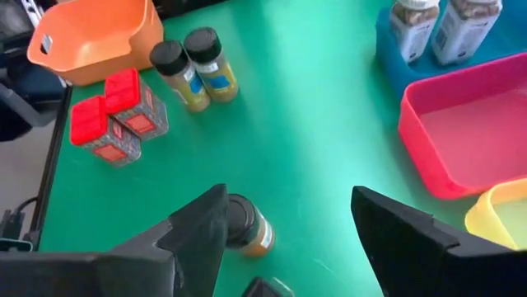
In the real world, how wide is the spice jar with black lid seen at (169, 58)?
Around 4.0 cm.
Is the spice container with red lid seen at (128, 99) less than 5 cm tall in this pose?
Nope.
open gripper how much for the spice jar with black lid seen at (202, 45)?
Around 4.2 cm.
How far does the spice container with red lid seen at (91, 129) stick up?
Around 8.3 cm.
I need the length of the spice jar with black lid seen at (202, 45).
Around 10.9 cm.
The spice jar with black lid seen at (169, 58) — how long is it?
Around 11.0 cm.
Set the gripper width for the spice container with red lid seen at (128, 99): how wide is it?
Around 6.2 cm.
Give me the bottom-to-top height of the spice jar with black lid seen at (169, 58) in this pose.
Around 10.7 cm.
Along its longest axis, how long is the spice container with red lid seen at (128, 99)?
Around 10.2 cm.
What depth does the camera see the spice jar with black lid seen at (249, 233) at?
Around 22.3 cm.
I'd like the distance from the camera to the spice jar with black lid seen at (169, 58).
Around 33.1 cm.
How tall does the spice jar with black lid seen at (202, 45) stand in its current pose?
Around 10.5 cm.
